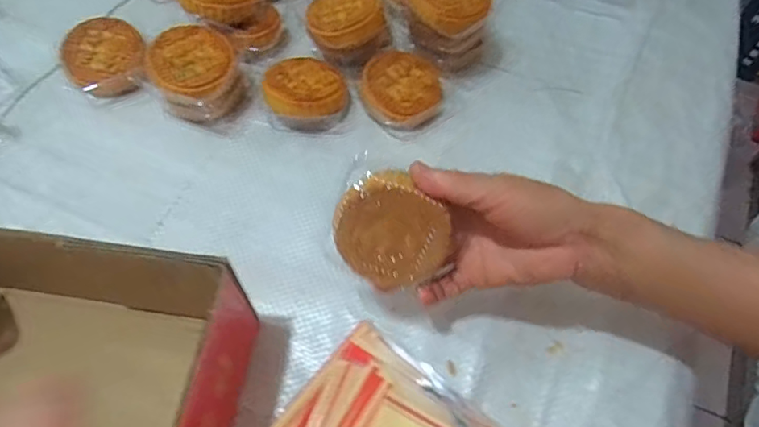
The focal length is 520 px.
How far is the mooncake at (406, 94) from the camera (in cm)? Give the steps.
Edges: (359, 89), (443, 89)
Physical size ≈ 7.9 cm
Size in pixels = 443 − 359 = 84 px
Depth = focal length × physical size / size in pixels = 520 × 7.9 / 84 = 48.9 cm
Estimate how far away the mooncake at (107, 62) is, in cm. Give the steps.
Edges: (59, 55), (144, 55)
Physical size ≈ 8.2 cm
Size in pixels = 144 − 59 = 85 px
Depth = focal length × physical size / size in pixels = 520 × 8.2 / 85 = 50.2 cm
